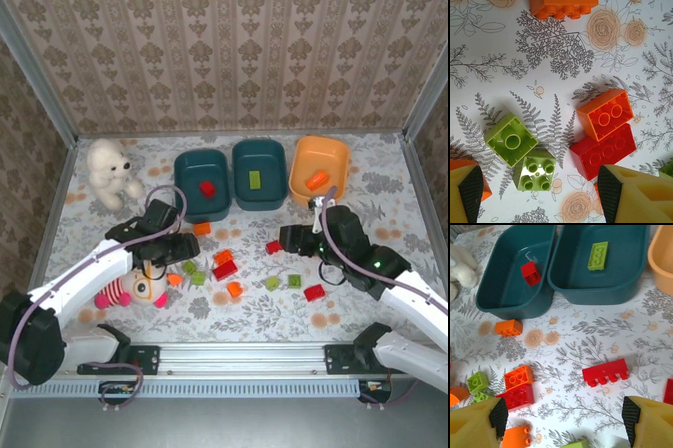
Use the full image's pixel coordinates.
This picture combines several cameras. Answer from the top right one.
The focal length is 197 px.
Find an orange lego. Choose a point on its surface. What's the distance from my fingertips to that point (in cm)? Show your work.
Where the fingertips would meet: at (540, 174), depth ~ 9.4 cm
Orange lego: at (608, 114), depth ~ 18.7 cm
Ahead = object depth - fingertip depth = 18.7 - 9.4 = 9.3 cm
Right of the fingertips ~ 6.7 cm
Down from the fingertips ~ -2.2 cm
Total distance = sqrt(ahead**2 + right**2 + down**2) = sqrt(9.3**2 + 6.7**2 + (-2.2)**2) = 11.7 cm
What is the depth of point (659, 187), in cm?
6.9
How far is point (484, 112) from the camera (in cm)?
17.0
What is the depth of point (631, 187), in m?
0.067
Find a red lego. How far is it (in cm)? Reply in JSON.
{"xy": [603, 151], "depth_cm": 19.3}
